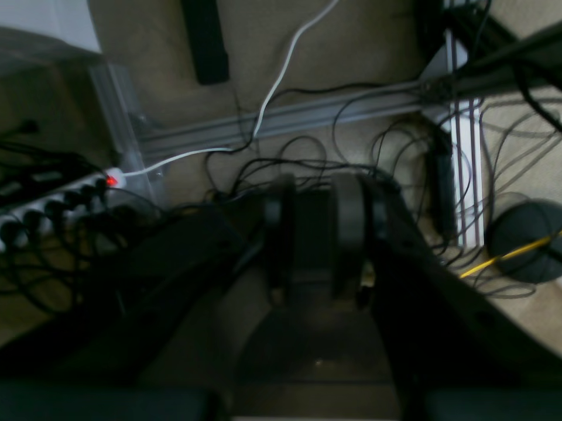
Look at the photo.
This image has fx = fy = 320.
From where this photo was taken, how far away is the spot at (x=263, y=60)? approx. 35.8cm
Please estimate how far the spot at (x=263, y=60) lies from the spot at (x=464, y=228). approx. 30.3cm
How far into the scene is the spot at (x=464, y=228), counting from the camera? approx. 35.6cm
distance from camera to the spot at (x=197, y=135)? approx. 39.5cm
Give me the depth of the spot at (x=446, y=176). approx. 34.0cm
